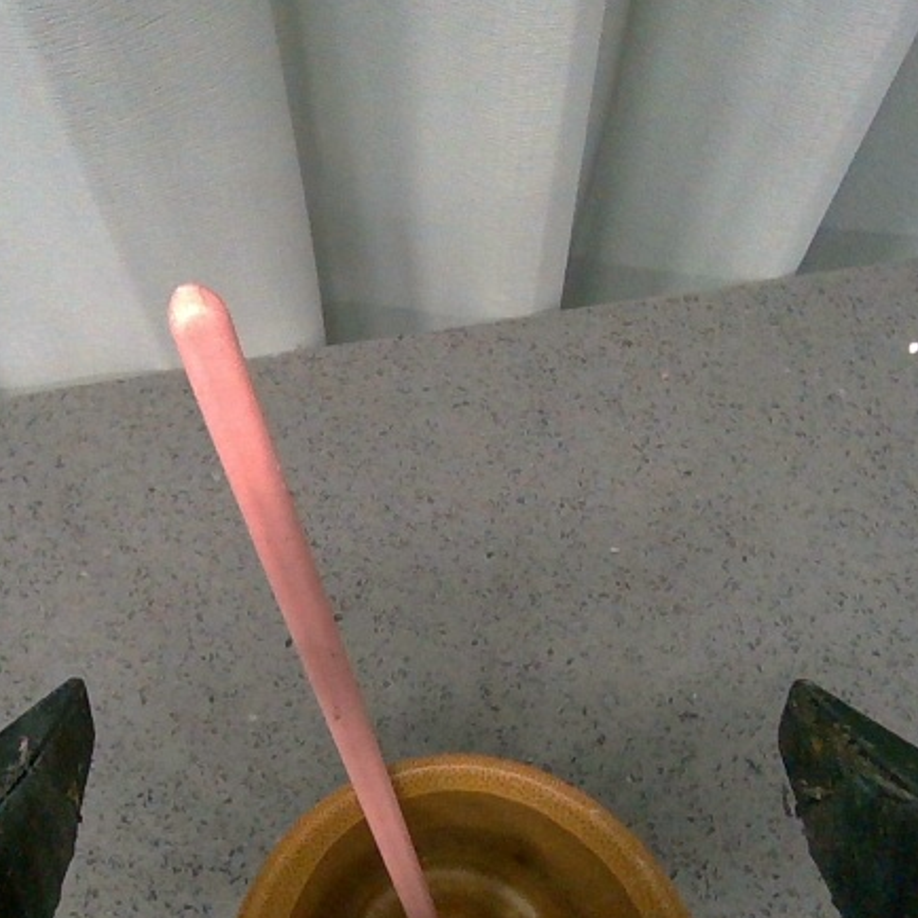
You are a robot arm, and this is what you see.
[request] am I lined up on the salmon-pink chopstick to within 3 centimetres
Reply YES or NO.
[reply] NO.
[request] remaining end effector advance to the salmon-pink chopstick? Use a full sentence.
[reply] Along the tool axis, the salmon-pink chopstick sits beyond the tool tip by 1.9 centimetres.
